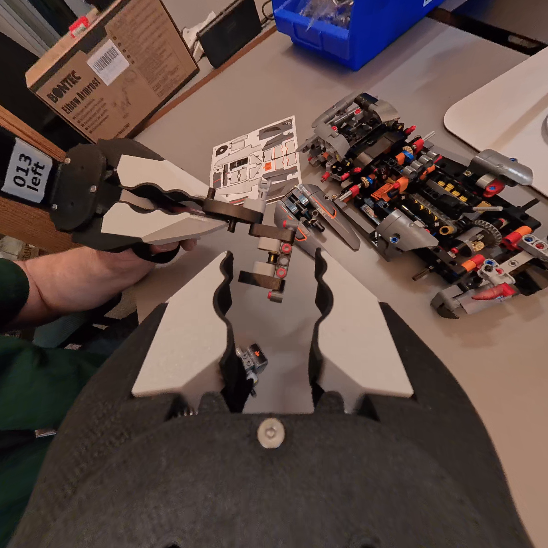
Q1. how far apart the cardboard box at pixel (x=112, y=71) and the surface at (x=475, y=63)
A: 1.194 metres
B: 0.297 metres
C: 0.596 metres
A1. C

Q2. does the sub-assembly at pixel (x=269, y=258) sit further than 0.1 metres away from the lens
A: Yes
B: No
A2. A

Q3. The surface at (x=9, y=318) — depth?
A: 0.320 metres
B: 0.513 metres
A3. A

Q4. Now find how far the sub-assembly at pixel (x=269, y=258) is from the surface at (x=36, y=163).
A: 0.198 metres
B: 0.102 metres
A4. A

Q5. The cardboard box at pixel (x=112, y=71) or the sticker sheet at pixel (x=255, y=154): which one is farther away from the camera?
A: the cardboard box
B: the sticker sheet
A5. A

